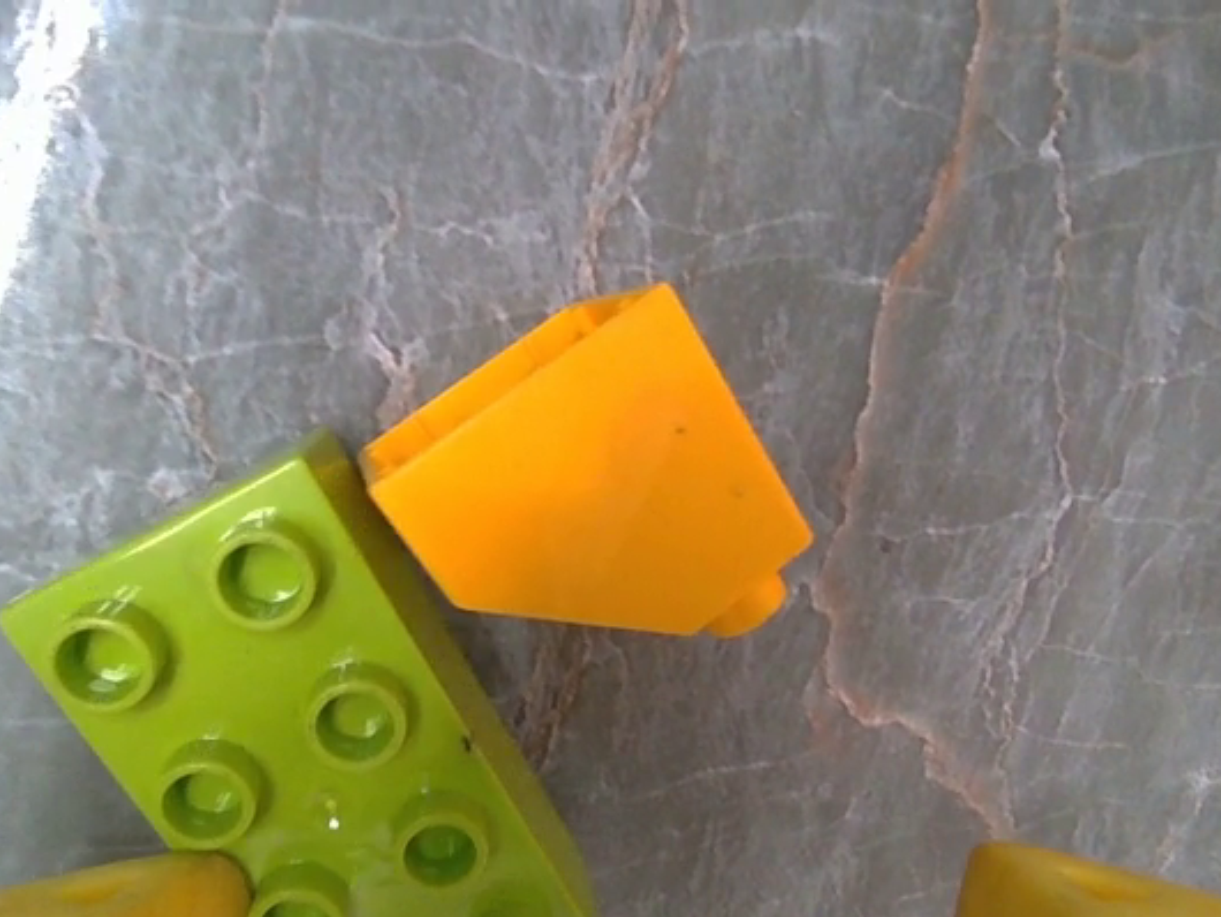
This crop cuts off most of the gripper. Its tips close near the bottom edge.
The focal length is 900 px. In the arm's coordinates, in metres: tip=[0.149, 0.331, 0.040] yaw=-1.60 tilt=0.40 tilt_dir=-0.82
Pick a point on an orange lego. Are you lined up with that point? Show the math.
Orange lego: pixel (590, 482)
Spot straight below the gripper: (577, 860)
Error right in the picture ≈ -0.002 m
Error up in the picture ≈ 0.043 m
Picture right, in the arm's axes = (cos(yaw), sin(yaw)) = (cos(-1.60), sin(-1.60)) = (-0.029, -1.000)
Picture up, in the arm's axes = (-sin(yaw), cos(yaw)) = (1.000, -0.029)
Move = error right × picture right + error up × picture up = -0.002 × (-0.029, -1.000) + 0.043 × (1.000, -0.029) = (0.043, 0.001) m
Target = tip + move = (0.149, 0.331) + (0.043, 0.001) = (0.192, 0.332) m
Length of the move = √(0.043² + 0.001²) = 0.043 m
Lined up (within 0.02 m)? 0.043 ≥ 0.02, so no
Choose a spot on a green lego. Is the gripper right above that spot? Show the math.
Green lego: pixel (259, 667)
Spot straight below the gripper: (577, 860)
Error right in the picture ≈ -0.031 m
Error up in the picture ≈ 0.025 m
Picture right, in the arm's axes = (cos(yaw), sin(yaw)) = (cos(-1.60), sin(-1.60)) = (-0.029, -1.000)
Picture up, in the arm's axes = (-sin(yaw), cos(yaw)) = (1.000, -0.029)
Move = error right × picture right + error up × picture up = -0.031 × (-0.029, -1.000) + 0.025 × (1.000, -0.029) = (0.026, 0.030) m
Target = tip + move = (0.149, 0.331) + (0.026, 0.030) = (0.175, 0.361) m
Length of the move = √(0.026² + 0.030²) = 0.040 m
Lined up (within 0.02 m)? 0.040 ≥ 0.02, so no
